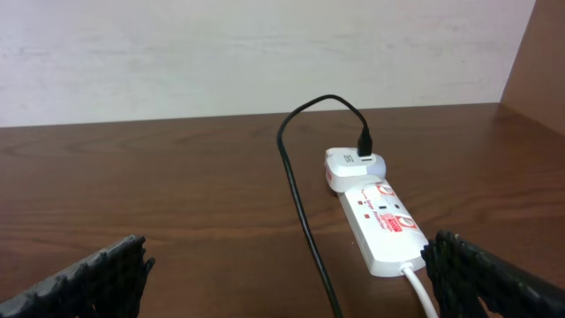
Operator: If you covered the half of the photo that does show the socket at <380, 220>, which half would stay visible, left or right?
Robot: left
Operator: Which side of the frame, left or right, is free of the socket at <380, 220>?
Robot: left
